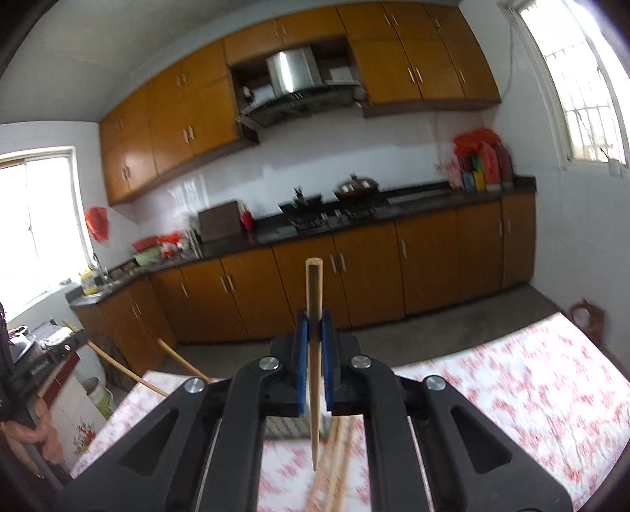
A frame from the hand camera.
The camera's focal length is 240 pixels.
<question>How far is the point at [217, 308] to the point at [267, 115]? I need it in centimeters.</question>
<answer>141.4 centimeters.</answer>
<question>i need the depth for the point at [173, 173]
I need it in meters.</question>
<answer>1.695 meters.</answer>
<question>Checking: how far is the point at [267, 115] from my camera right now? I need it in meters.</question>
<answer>1.458 meters.</answer>
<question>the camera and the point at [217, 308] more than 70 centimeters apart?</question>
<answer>Yes.</answer>
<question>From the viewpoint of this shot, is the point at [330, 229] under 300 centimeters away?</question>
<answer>Yes.</answer>
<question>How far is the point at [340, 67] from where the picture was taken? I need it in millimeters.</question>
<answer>1525 millimeters.</answer>
